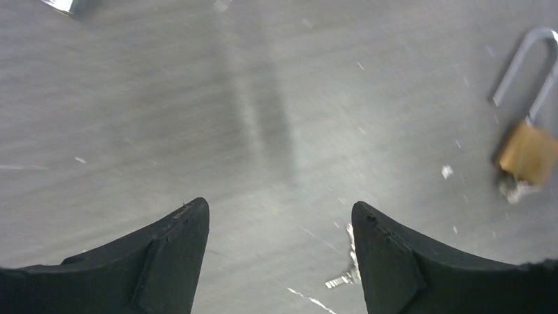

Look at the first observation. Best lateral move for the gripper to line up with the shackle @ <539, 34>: right.
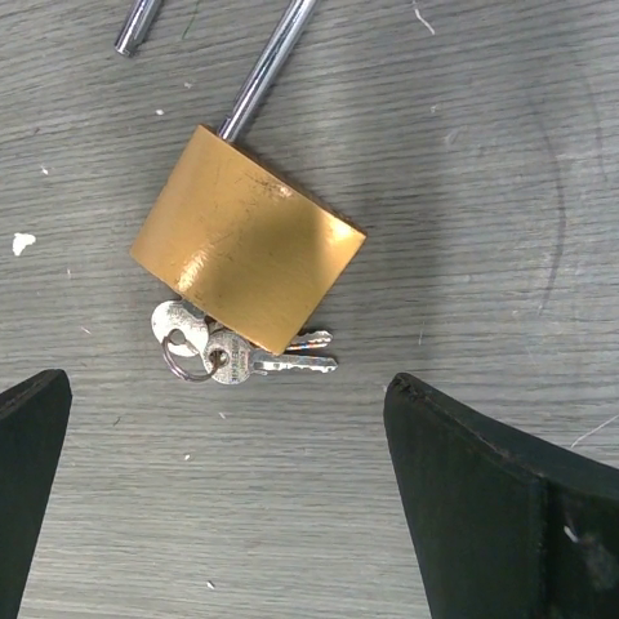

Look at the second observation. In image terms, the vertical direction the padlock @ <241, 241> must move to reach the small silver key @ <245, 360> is down.
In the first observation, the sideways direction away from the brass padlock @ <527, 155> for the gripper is left.
